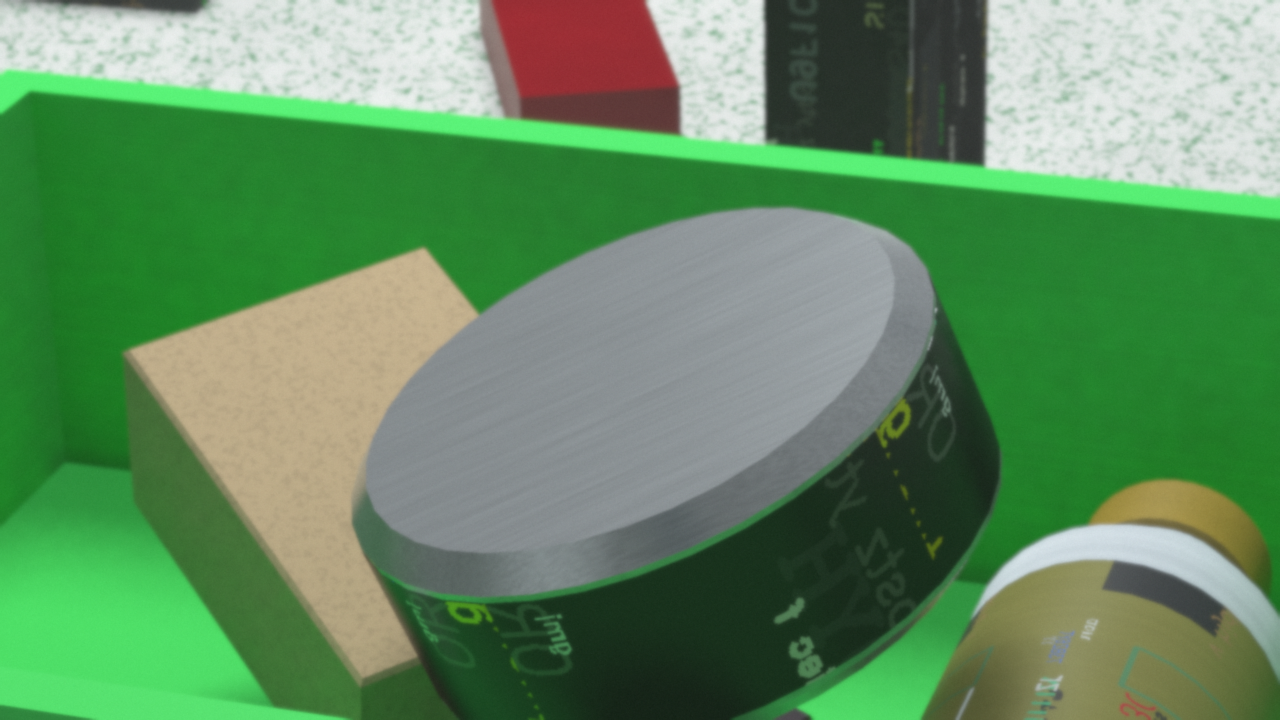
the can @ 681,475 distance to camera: 49.4 cm
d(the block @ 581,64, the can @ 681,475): 34.7 cm
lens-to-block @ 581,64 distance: 83.1 cm
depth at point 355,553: 56.3 cm
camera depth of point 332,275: 66.6 cm
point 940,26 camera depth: 74.7 cm
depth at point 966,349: 63.4 cm
